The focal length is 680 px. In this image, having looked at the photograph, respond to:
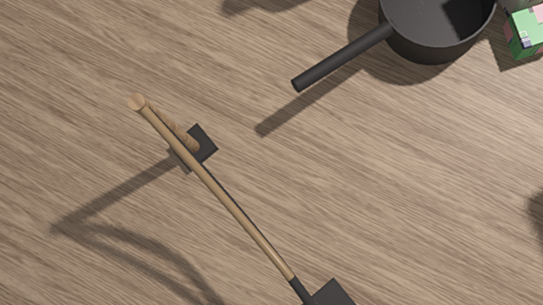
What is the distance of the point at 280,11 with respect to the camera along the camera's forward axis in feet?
3.566

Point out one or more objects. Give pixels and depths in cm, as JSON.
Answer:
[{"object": "pot", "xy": [422, 15], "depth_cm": 105.5}, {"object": "box", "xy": [532, 30], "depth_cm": 97.2}]

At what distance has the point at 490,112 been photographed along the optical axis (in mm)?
1020

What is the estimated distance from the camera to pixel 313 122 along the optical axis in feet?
3.443

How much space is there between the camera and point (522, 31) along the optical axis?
97.4 cm

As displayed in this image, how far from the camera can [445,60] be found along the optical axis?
1.023 meters

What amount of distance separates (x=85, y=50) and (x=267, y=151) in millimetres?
341

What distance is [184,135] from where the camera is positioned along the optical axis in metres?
0.956

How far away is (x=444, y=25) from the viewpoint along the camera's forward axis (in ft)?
3.438

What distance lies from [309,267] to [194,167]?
0.292 meters

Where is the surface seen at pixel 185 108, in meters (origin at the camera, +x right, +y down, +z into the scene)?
(-0.136, -0.069, 1.077)

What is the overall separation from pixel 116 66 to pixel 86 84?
0.186 feet

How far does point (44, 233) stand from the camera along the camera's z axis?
42.06 inches

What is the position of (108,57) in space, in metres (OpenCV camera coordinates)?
(-0.261, -0.153, 1.107)
